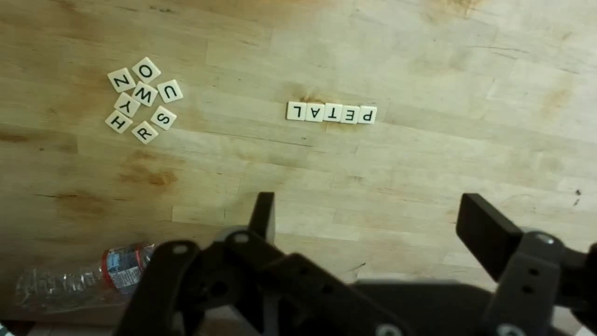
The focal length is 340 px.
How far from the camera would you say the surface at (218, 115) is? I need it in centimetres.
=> 34.6 centimetres.
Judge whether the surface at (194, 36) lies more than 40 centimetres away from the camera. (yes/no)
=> No.
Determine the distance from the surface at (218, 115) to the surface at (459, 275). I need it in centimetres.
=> 40.9 centimetres.
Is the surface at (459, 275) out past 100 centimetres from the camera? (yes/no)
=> No.
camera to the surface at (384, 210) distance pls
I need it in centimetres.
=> 42.9 centimetres.
